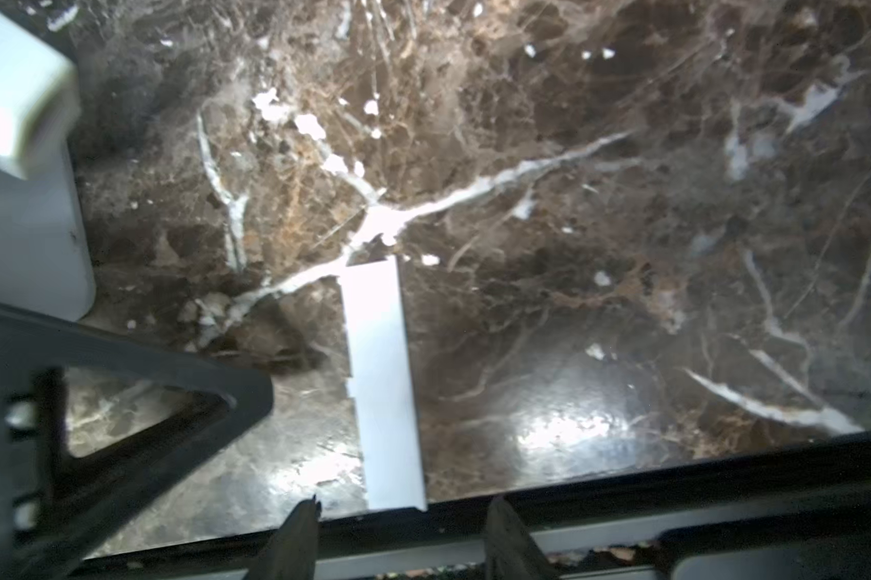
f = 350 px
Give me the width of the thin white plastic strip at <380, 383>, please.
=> Approx. 2.7 cm
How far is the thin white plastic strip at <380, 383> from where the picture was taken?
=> Approx. 14.7 cm
